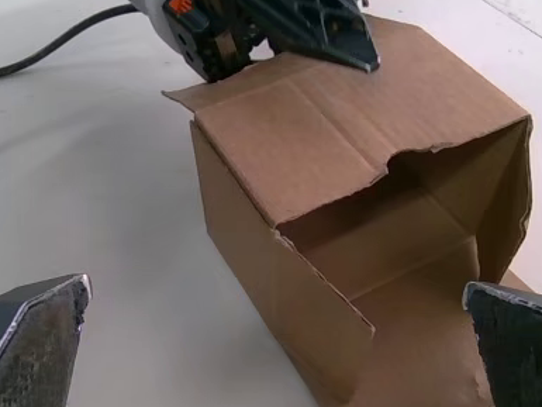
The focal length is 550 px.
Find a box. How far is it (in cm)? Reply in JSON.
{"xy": [344, 182], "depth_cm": 17.6}
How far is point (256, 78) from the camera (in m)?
0.206
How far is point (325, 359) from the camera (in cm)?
19.3
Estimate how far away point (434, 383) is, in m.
0.203
